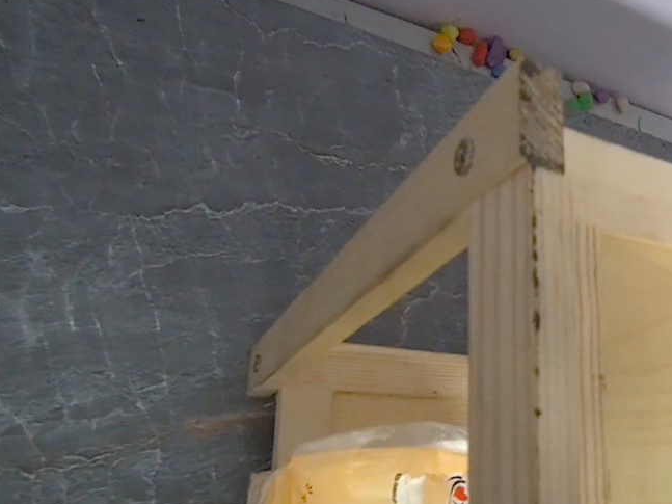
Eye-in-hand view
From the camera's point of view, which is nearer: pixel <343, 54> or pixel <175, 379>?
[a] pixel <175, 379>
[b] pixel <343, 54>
[a]

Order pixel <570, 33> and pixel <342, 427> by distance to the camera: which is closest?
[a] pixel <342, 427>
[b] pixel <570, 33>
[a]

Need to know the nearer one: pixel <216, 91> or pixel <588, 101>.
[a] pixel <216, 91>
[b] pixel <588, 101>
[a]

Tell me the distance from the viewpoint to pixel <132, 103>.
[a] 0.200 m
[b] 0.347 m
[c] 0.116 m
[b]

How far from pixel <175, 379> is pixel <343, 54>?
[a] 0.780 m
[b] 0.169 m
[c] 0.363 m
[b]

